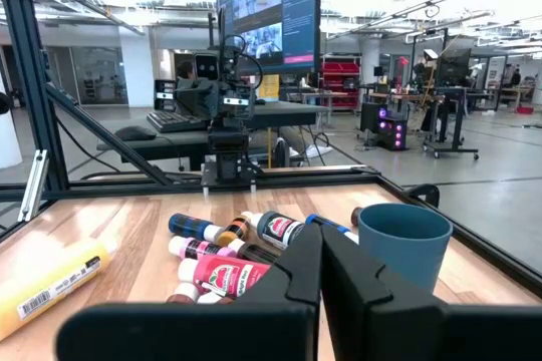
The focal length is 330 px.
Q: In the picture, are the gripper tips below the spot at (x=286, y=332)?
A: no
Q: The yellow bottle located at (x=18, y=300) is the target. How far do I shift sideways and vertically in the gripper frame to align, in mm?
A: left by 286 / down by 172
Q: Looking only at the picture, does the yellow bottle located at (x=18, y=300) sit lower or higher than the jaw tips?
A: lower
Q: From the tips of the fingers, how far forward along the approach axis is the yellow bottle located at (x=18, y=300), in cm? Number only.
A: 16.9
